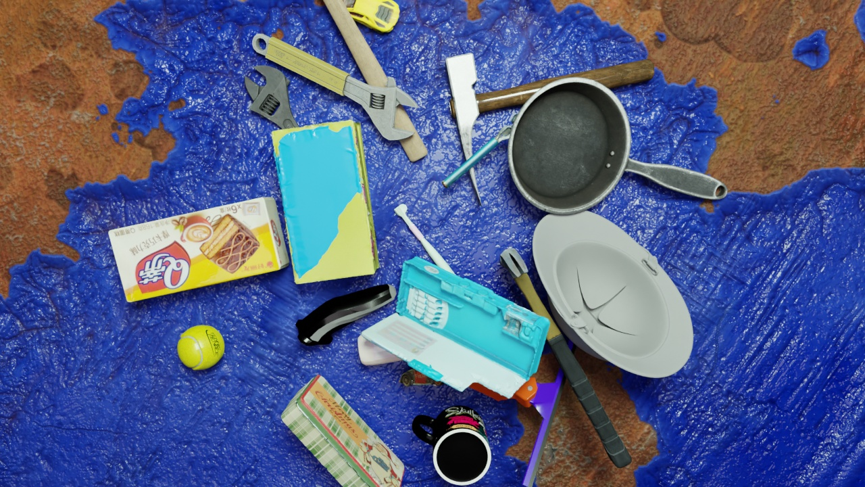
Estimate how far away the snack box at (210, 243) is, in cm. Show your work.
Edges: (116, 267), (282, 231)
Physical size ≈ 24.9 cm
Size in the image = √((282 - 116)² + (267 - 231)²) = 170 px
Focal length ≈ 620 px
Distance = focal length × physical size / size in the image = 620 × 24.9 / 170 = 90.8 cm
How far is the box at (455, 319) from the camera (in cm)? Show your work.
Edges: (397, 297), (536, 371)
Physical size ≈ 21.2 cm
Size in the image = √((536 - 397)² + (371 - 297)²) = 157 px
Distance = focal length × physical size / size in the image = 620 × 21.2 / 157 = 83.7 cm
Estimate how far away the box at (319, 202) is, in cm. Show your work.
Edges: (315, 124), (335, 279)
Physical size ≈ 22.3 cm
Size in the image = √((335 - 315)² + (279 - 124)²) = 156 px
Distance = focal length × physical size / size in the image = 620 × 22.3 / 156 = 88.6 cm
